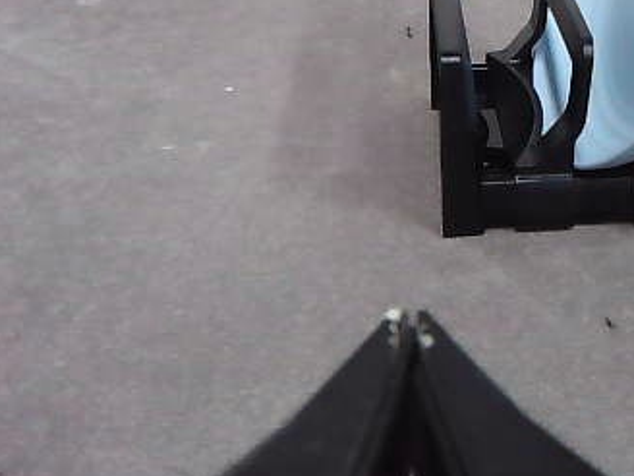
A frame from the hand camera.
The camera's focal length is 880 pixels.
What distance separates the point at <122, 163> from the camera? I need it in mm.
417
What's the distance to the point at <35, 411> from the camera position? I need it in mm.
299
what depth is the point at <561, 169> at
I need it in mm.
340
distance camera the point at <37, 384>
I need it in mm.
308
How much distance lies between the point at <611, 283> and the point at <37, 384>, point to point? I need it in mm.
203
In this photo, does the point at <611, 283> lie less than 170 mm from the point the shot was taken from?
No.
